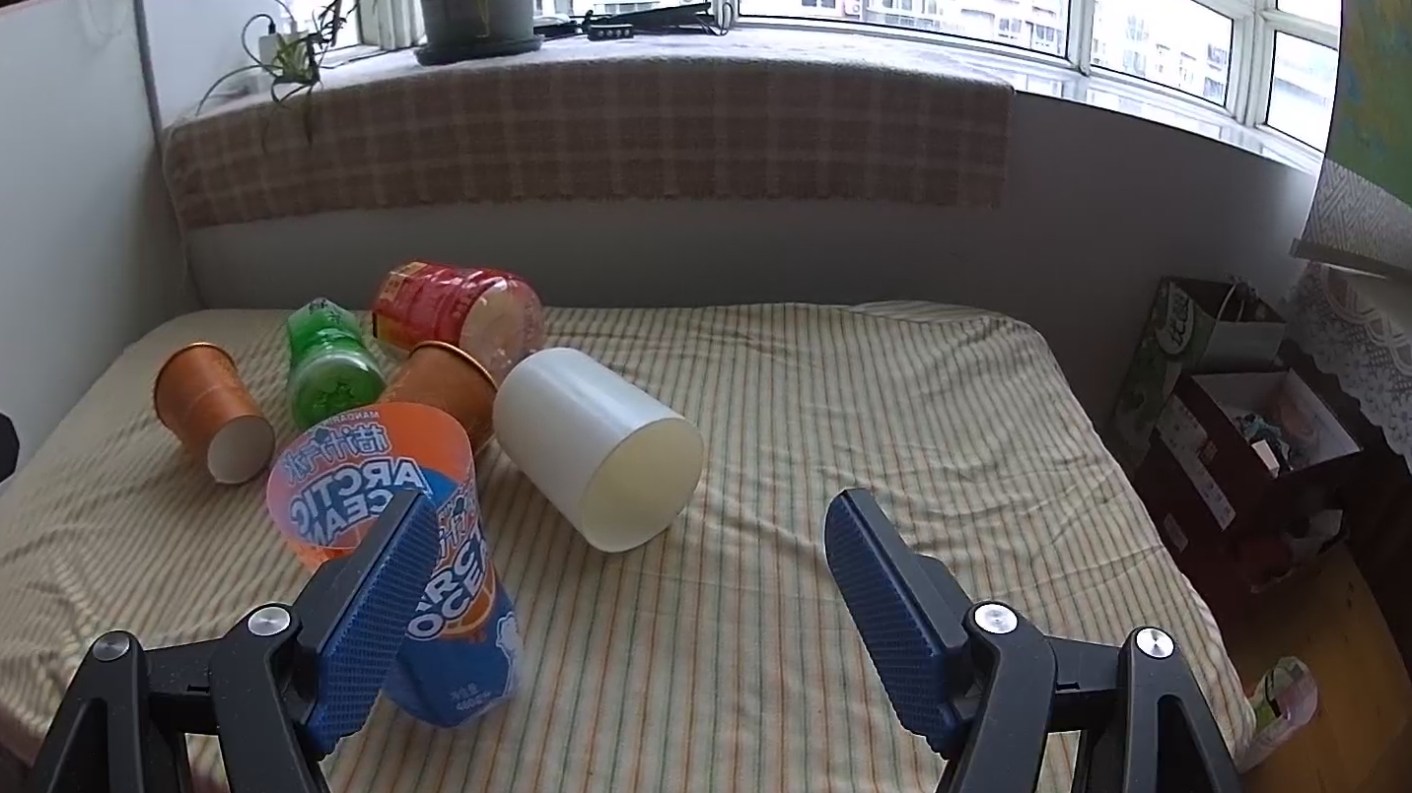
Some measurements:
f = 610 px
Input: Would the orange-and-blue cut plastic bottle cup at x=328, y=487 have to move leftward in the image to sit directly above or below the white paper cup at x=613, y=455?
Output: no
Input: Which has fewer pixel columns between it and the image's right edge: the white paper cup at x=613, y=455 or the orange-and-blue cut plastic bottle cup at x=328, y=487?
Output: the white paper cup
